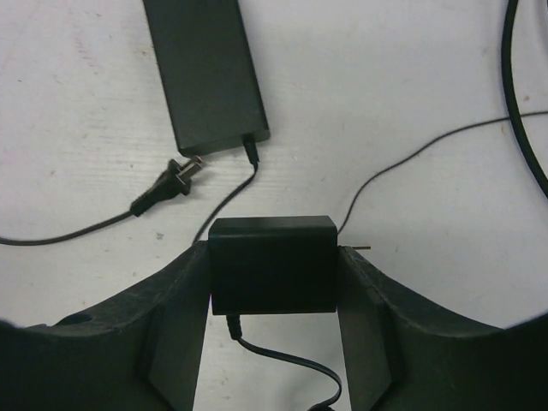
1. Could you estimate how far point column 86, row 148 is from the camera, in meters? Format: JSON
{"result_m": 0.258}
2. Could you estimate how far point column 380, row 31 is from the camera, in meters? Format: JSON
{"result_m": 0.264}
3. Could you estimate how far point column 531, row 301 is from the camera, in meters? Format: JSON
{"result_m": 0.264}
4. Could you estimate how far point column 473, row 38 is from the camera, in meters? Format: JSON
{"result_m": 0.265}
5. Could you estimate how far point column 398, row 65 is from the camera, in meters? Format: JSON
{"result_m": 0.264}
